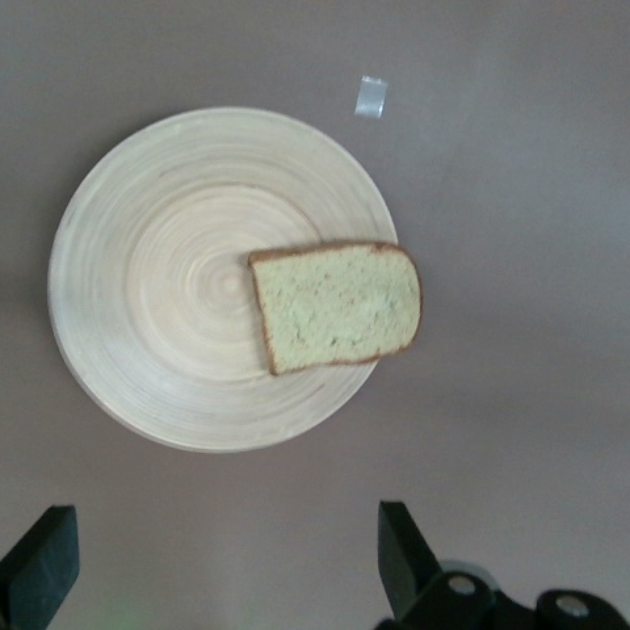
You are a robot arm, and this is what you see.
> Identify whether the end effector should move up or down in the wrist image to point at the plate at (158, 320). Reply in plain English.
In the camera picture, the jaws need to travel toward the plate by going up.
> Is the plate located on the left relative to the gripper in this image? Return a boolean.
true
> sideways offset the bread vs gripper
Reply in plain English.
Compared with the fingertips, the bread sits off to the side by 0.077 metres to the right.
> Quick check: fingertips to the bread, along the approach axis, how far? Reply in plain English.
Along the gripper's pointing direction, the bread lies ahead of the fingertips by 0.290 metres.
